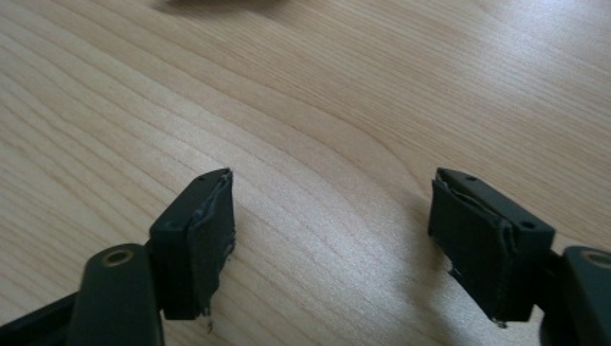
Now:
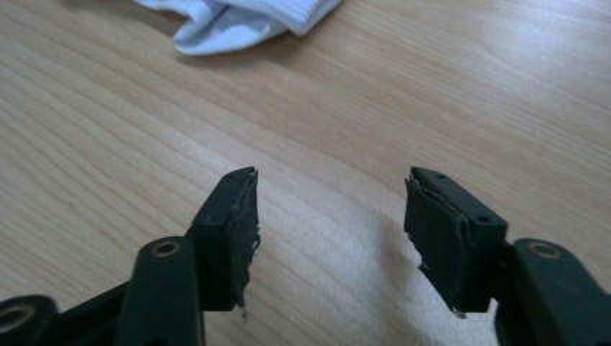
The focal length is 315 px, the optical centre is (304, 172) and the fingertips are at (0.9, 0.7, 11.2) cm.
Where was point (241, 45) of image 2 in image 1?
out of view
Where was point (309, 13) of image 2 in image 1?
out of view
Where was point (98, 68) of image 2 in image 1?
[62, 11]
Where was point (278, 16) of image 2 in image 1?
out of view
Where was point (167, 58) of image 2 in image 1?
[141, 4]
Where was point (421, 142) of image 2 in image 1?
[426, 102]
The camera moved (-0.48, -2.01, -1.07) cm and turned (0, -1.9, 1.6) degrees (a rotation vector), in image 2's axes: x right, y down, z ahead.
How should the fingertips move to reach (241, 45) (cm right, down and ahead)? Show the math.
Same point in image 1: out of view, so can't triangulate
Depth by eye: about 15.9 cm
Right of the camera = (x - centre x) * depth / focal length = (241 - 304) * 15.9 / 315 = -3.2 cm
Down from the camera = (y - centre y) * depth / focal length = (45 - 172) * 15.9 / 315 = -6.4 cm
Offset = (right, down, depth) - fingertips = (-3.2, -6.4, 15.9) - (0.9, 0.7, 11.2) = (-4.1, -7.1, 4.7) cm
Between the fingers? no
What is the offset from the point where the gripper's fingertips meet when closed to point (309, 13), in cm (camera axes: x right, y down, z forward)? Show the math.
Same point in image 1: out of view, so can't triangulate
Depth by eye: about 15.6 cm
Right of the camera = (x - centre x) * depth / focal length = (309 - 304) * 15.6 / 315 = 0.2 cm
Down from the camera = (y - centre y) * depth / focal length = (13 - 172) * 15.6 / 315 = -7.9 cm
Offset = (right, down, depth) - fingertips = (0.2, -7.9, 15.6) - (0.9, 0.7, 11.2) = (-0.7, -8.6, 4.4) cm
Between the fingers? no
